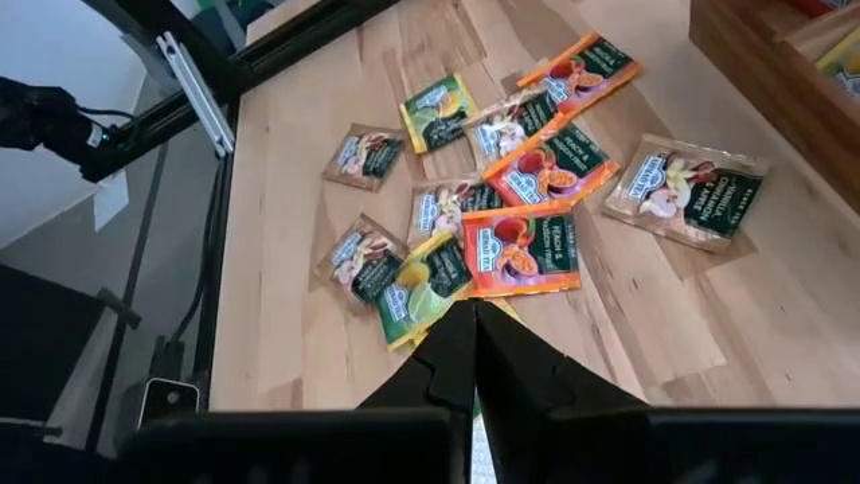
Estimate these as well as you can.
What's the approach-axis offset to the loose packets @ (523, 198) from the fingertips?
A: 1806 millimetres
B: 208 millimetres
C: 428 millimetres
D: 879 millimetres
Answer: B: 208 millimetres
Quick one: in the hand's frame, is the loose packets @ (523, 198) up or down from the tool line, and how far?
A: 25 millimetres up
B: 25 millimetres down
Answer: B: 25 millimetres down
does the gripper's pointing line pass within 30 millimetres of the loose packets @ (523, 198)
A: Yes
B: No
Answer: B: No
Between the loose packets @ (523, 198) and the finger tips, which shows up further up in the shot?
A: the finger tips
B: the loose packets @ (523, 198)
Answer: B: the loose packets @ (523, 198)
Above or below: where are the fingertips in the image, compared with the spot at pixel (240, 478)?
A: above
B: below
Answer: A: above
